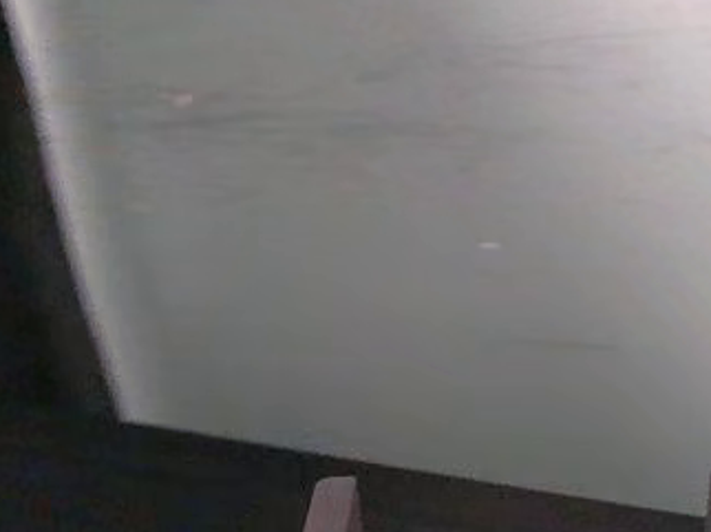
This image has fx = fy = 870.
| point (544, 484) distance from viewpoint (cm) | 82 |
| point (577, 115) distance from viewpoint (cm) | 68 |
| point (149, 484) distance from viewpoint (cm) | 52 |
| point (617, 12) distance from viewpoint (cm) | 64 |
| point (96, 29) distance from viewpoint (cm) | 91 |
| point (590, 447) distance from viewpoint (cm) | 78 |
